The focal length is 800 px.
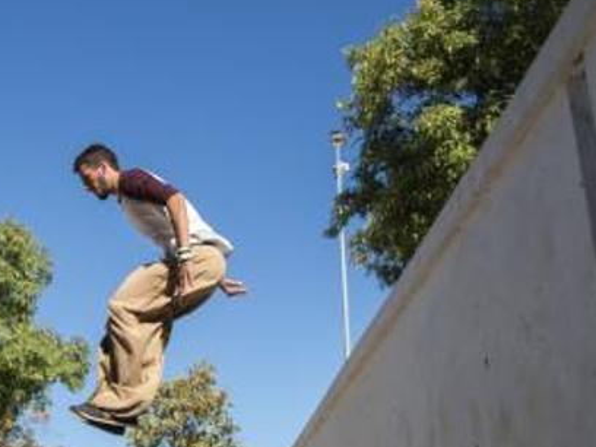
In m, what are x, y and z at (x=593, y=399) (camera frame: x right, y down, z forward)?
(0.72, 0.42, 2.20)

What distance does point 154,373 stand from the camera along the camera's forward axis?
5.44m

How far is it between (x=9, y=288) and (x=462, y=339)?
66.0 ft

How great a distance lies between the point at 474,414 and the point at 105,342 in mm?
2980

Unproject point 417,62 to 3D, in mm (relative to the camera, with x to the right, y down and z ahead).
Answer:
(1776, -2560, 12641)

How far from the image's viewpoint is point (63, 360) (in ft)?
71.3

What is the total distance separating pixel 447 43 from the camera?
40.7 feet

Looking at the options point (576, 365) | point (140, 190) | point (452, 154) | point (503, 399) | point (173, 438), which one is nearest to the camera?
point (576, 365)

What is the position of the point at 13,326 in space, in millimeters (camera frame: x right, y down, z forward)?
(-7743, 2738, 21194)

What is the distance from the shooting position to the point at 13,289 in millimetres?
21530

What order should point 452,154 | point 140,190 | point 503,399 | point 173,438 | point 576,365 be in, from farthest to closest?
1. point 173,438
2. point 452,154
3. point 140,190
4. point 503,399
5. point 576,365

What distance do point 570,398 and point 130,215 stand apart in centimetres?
349

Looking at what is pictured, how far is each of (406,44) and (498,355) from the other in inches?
411

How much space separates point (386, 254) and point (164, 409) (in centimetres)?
1549

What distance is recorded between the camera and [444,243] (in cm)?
367

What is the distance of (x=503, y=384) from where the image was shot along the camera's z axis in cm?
287

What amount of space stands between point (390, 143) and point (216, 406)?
55.1 feet

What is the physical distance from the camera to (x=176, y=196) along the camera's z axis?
504 centimetres

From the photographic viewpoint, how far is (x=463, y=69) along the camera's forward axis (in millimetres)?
12751

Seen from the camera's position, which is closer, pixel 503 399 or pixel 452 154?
pixel 503 399

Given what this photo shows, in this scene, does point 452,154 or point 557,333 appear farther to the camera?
point 452,154

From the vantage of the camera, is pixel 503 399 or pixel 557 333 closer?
pixel 557 333

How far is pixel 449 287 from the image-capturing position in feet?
11.9
